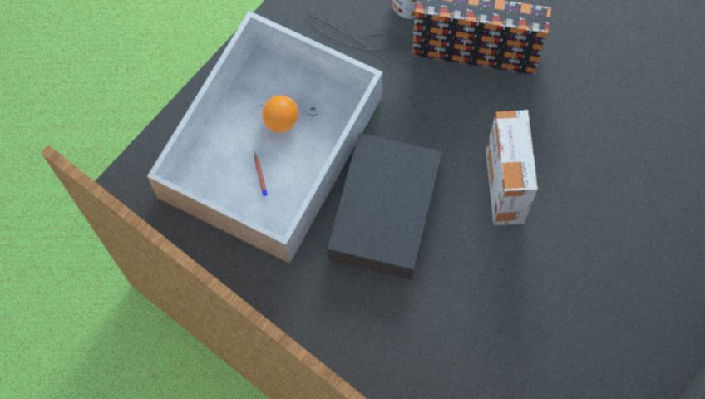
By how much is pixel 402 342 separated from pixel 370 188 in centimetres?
30.4

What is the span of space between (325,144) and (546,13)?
509mm

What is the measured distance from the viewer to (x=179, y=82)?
3.137 meters

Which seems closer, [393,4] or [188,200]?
[188,200]

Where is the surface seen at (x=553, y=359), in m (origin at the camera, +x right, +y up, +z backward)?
(0.381, -0.304, -2.232)

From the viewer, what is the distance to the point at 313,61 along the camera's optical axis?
7.864 feet

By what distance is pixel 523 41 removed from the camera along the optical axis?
231.0 cm

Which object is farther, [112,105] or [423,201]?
[112,105]

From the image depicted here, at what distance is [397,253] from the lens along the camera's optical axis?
7.318ft

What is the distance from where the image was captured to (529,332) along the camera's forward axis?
225.1 cm

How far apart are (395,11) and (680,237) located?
0.749m

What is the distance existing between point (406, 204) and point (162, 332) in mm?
915

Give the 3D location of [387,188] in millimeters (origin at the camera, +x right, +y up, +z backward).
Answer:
(68, 22, -2276)

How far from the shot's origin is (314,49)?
2345mm

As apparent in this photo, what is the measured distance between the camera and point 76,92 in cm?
313.0

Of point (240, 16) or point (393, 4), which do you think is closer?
point (393, 4)

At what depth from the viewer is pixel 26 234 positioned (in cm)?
299.4
